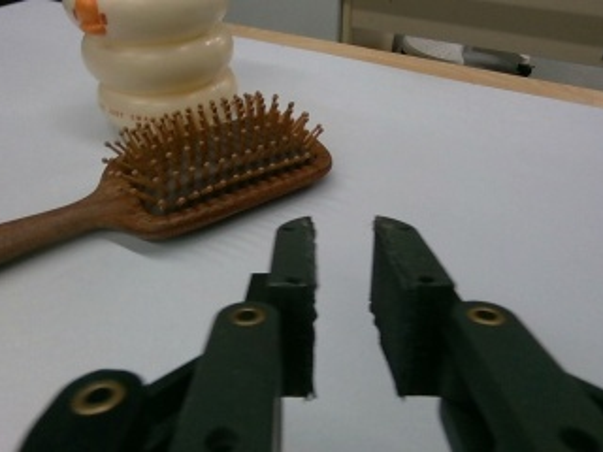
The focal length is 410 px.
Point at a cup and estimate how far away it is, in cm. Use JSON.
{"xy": [159, 57], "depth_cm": 25.3}
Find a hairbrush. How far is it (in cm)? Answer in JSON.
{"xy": [193, 177], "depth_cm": 21.5}
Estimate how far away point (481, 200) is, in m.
0.241
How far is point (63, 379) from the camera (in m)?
0.159
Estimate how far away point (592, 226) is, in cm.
22.2
